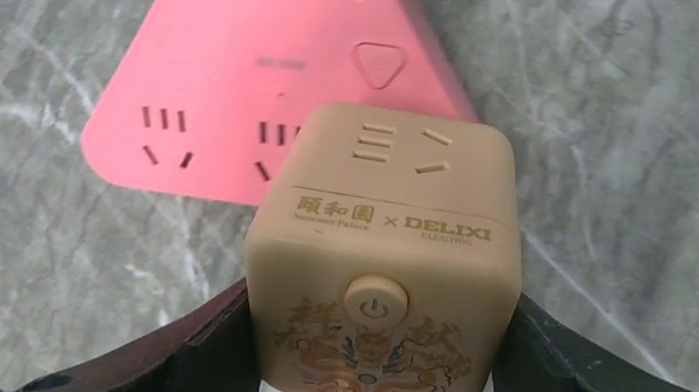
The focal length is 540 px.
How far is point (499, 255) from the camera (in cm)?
10.6
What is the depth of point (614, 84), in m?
0.22
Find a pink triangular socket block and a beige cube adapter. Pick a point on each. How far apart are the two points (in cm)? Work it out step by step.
Pink triangular socket block: pixel (276, 19), depth ≈ 16.0 cm
Beige cube adapter: pixel (385, 241), depth ≈ 10.3 cm
Gap in the image plane ≈ 7.3 cm
Depth gap = 16.0 - 10.3 = 5.7 cm
Distance = sqrt(gap in the image plane^2 + depth gap^2) = sqrt(7.3^2 + 5.7^2) = 9.3 cm
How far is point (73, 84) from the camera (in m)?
0.23
